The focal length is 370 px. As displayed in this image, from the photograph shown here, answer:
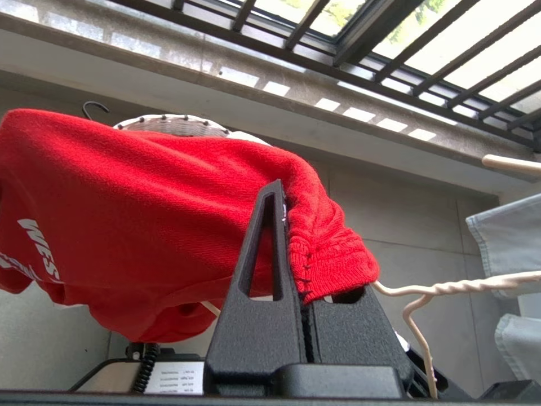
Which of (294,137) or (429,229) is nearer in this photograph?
(294,137)

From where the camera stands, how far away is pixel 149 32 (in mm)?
764

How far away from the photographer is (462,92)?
1033mm

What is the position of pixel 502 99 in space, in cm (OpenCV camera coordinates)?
(68.2, -30.5, 110.3)

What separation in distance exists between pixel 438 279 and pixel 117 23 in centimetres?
123.6

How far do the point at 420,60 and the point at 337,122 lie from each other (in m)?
0.27

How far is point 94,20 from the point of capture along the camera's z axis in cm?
71.8

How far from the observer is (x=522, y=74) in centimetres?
100.5

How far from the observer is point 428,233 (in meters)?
1.35

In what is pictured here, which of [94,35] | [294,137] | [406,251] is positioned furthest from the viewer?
[406,251]

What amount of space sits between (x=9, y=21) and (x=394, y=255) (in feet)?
3.90

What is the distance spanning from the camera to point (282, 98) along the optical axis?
0.88 m

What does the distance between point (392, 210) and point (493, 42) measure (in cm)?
60.9

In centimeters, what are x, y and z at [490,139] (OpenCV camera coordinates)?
(70.8, -20.4, 120.6)

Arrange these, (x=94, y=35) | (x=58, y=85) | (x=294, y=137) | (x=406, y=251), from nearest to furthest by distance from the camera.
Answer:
(x=94, y=35) < (x=58, y=85) < (x=294, y=137) < (x=406, y=251)

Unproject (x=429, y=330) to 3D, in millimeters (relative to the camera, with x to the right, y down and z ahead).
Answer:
(530, 425, 1235)

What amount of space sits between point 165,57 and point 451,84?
0.79 m

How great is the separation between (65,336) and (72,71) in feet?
1.91

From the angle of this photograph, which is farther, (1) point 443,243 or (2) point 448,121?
(1) point 443,243

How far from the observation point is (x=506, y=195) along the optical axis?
1.46 m

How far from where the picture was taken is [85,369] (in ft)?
2.54

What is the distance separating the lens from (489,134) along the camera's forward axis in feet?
3.97

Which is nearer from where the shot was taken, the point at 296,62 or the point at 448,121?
the point at 296,62
